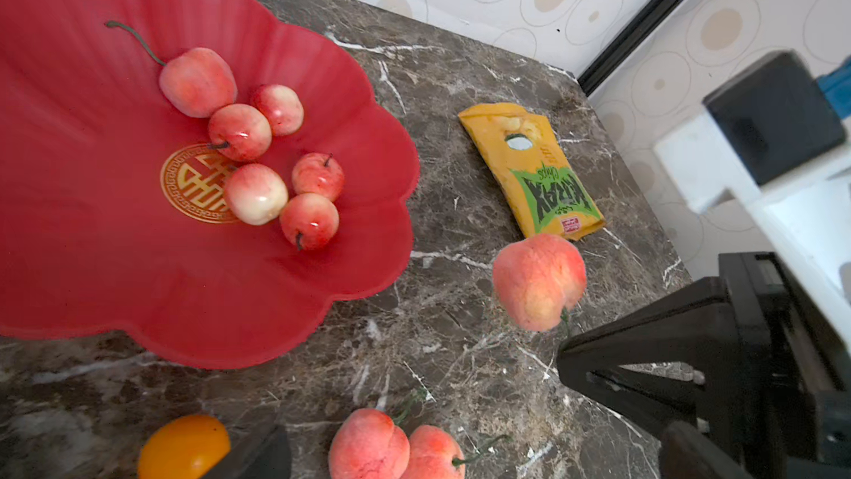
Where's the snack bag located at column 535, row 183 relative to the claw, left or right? right
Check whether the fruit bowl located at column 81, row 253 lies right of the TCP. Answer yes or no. no
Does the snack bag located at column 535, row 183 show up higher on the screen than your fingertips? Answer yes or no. yes
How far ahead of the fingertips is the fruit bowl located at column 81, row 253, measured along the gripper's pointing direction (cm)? 10.4
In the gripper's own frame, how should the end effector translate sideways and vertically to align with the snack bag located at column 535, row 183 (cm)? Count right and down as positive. 7.3, 6.7
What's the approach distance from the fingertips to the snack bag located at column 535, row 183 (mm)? 349
